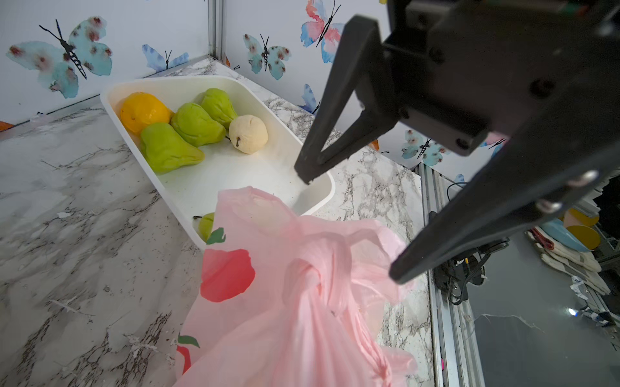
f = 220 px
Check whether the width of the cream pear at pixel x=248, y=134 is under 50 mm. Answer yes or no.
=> No.
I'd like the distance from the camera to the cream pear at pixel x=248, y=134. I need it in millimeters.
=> 404 mm.
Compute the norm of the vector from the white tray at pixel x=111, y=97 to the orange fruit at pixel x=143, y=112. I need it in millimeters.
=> 46 mm.
